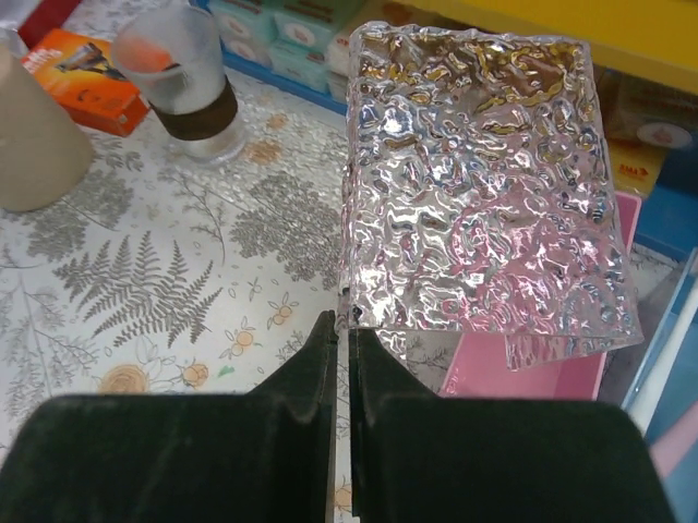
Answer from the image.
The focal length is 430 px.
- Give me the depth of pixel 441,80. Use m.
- 0.132 m
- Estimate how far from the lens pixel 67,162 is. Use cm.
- 39.8 cm
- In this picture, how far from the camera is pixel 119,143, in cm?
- 43.5 cm
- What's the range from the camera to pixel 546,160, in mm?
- 124 mm
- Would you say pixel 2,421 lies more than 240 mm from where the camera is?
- Yep
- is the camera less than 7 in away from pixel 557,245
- Yep
